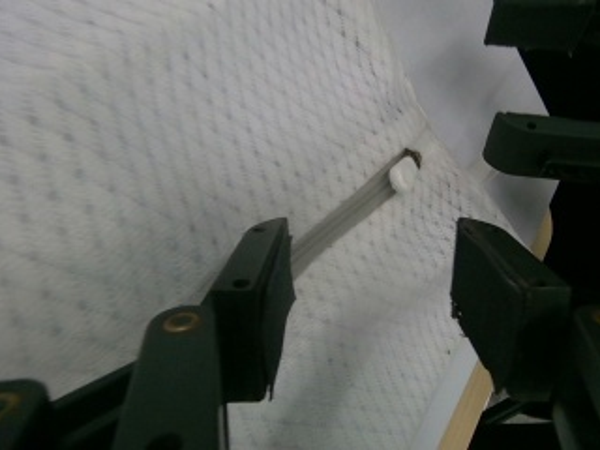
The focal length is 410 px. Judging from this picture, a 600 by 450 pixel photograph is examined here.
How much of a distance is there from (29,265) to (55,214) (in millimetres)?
13

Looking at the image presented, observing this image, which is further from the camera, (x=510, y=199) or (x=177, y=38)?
(x=510, y=199)

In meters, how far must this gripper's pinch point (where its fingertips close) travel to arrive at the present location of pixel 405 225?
0.07

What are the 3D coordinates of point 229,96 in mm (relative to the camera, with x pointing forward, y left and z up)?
(135, 23, 42)

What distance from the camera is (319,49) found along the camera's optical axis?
16.0 centimetres

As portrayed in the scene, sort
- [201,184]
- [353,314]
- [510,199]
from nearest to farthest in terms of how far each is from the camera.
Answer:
[201,184] < [353,314] < [510,199]

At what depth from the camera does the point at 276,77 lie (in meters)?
0.15

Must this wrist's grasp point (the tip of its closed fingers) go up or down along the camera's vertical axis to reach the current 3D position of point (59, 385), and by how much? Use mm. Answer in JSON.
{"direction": "down", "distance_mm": 30}

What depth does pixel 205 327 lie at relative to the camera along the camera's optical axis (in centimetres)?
6.9

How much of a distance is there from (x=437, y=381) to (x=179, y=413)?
15.0 cm

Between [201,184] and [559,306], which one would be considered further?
[201,184]

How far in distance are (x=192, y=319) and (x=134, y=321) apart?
4.7 cm

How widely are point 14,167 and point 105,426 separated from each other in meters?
0.07

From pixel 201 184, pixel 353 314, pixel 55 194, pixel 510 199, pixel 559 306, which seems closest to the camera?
pixel 559 306

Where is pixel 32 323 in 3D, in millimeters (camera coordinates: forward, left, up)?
(98, 61, -23)

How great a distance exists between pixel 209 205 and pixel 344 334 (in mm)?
67

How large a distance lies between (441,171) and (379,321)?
8.4 centimetres

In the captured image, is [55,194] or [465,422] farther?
[465,422]

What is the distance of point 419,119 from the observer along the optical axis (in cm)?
19.2

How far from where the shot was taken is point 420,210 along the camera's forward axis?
0.18 meters

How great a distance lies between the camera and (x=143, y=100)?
0.12 m

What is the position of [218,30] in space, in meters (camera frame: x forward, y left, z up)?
(0.135, 0.026, 0.063)

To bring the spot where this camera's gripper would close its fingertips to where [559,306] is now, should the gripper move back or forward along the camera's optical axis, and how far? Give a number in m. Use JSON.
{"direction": "back", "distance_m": 0.048}

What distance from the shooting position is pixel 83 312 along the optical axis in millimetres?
104

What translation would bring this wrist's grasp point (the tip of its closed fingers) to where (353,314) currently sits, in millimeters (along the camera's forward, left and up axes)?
(40, -1, -26)

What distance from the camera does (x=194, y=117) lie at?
5.00 inches

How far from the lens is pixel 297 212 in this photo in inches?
5.70
